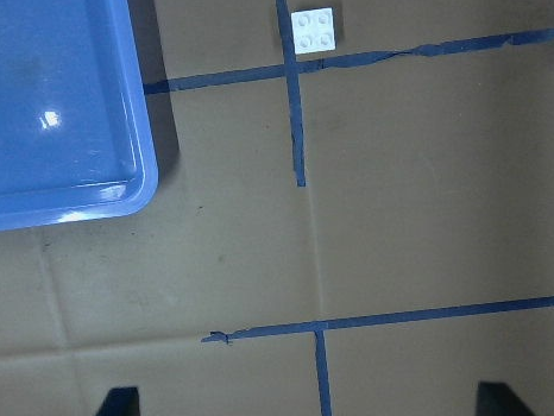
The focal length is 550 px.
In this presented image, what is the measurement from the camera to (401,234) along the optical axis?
1.653 ft

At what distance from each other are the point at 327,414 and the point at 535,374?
20.6 cm

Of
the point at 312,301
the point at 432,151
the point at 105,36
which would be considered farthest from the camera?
the point at 312,301

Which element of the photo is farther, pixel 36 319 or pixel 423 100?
pixel 36 319

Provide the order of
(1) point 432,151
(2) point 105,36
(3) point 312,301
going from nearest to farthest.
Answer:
1. (2) point 105,36
2. (1) point 432,151
3. (3) point 312,301

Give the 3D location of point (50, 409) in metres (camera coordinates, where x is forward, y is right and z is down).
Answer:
(0.562, -0.231, 0.205)

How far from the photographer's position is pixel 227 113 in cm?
47.2

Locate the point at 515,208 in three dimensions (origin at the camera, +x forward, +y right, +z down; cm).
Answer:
(49.6, 21.2, 0.0)

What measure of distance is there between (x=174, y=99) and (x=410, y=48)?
0.663 ft

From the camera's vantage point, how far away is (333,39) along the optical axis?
0.435 meters

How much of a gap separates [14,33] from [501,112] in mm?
413

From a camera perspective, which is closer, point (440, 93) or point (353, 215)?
point (440, 93)

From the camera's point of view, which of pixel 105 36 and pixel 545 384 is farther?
pixel 545 384

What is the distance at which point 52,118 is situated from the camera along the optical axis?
47.2 cm

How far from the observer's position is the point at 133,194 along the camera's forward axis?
459 millimetres

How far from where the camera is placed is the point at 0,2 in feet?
1.457

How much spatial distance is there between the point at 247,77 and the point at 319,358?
27.6cm

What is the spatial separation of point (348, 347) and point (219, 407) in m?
0.145

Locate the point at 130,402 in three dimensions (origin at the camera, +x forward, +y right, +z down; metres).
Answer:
(0.136, -0.036, 0.048)

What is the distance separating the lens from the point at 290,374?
1.796 ft

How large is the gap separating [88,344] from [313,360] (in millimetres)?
220

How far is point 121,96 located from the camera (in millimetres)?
465

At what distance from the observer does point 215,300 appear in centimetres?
52.4
